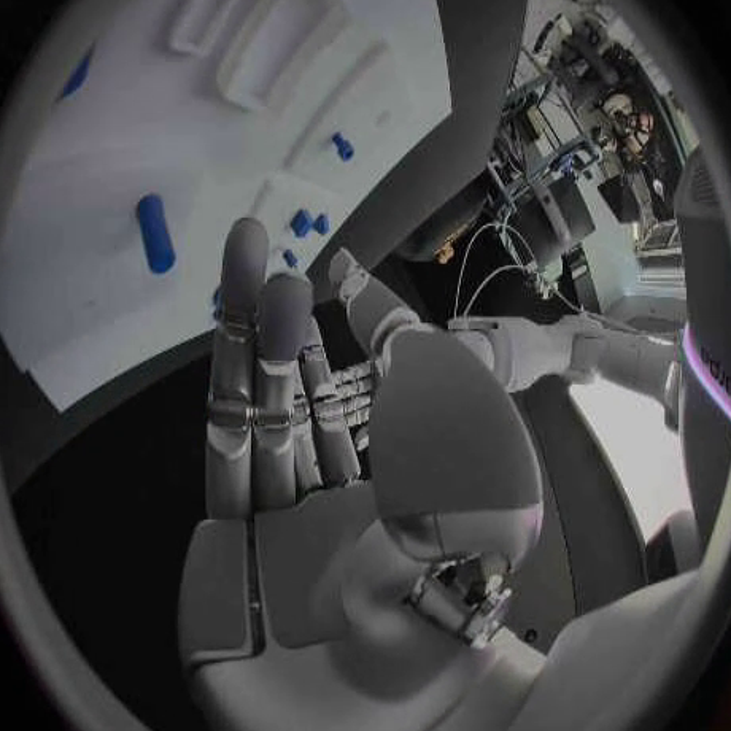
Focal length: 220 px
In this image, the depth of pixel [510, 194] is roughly 89.9 centimetres.
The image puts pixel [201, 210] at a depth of 11.3 centimetres.
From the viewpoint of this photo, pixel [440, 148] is 26.3 centimetres away.
